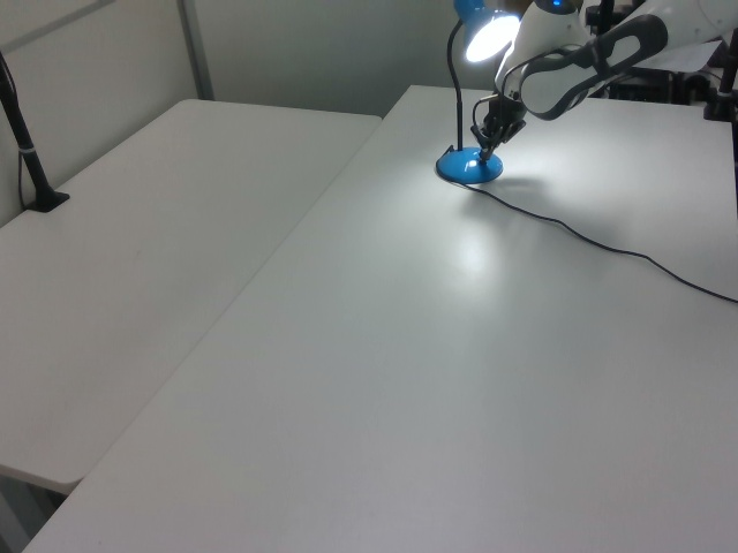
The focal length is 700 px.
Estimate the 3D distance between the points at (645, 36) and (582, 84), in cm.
11.7
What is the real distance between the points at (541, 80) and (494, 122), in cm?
23.3
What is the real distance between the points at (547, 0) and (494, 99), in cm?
20.5
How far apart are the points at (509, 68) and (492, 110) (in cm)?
9.8
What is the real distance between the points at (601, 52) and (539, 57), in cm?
17.3
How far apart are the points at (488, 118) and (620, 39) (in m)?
0.359
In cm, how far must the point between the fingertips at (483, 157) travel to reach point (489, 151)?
3.1
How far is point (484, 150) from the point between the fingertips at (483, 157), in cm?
3.2
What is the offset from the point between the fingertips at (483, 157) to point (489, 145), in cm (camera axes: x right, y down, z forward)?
0.4, -1.5, -4.9
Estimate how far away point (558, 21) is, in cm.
116.9
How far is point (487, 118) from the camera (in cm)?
136.8
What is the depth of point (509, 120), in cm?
134.2
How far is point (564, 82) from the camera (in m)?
1.115
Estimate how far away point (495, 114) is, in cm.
134.5
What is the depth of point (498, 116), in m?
1.343
